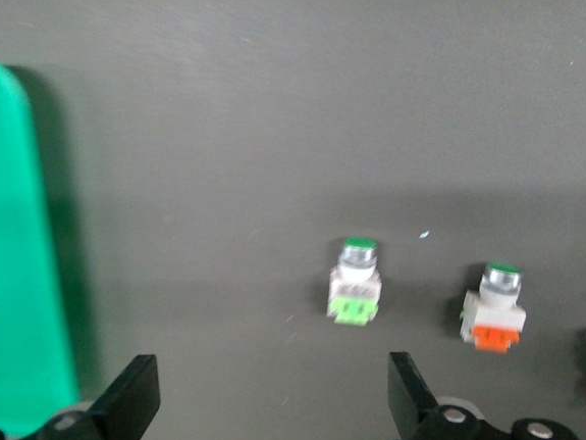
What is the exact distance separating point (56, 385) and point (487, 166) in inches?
17.15

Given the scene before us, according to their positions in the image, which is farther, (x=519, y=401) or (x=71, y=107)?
(x=519, y=401)

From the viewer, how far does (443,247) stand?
1.024 ft

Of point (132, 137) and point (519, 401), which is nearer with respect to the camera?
point (132, 137)

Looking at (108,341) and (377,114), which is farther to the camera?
(108,341)

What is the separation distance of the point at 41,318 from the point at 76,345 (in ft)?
0.133

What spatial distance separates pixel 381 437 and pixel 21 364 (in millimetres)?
352

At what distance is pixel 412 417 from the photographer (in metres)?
0.116

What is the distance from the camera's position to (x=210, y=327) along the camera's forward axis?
351 millimetres

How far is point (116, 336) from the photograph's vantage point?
0.363m

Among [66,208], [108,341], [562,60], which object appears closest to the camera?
[562,60]

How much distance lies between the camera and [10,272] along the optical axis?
354mm

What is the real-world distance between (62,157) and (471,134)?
320mm

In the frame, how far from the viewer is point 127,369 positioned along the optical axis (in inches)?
5.30

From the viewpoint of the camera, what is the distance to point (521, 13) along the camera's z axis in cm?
26.5

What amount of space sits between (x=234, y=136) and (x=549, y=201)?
0.245 metres

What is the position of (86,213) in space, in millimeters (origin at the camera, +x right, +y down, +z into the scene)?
(-174, -5, 334)

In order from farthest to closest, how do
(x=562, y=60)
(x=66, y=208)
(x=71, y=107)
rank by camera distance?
(x=66, y=208) → (x=71, y=107) → (x=562, y=60)

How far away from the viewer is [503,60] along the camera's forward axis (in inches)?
10.78

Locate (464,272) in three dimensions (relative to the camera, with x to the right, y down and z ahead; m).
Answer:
(0.139, 0.042, 0.316)

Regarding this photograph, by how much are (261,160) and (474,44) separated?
0.565 ft

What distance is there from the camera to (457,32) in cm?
27.2

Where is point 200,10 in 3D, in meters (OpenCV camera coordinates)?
(-0.066, -0.149, 0.285)
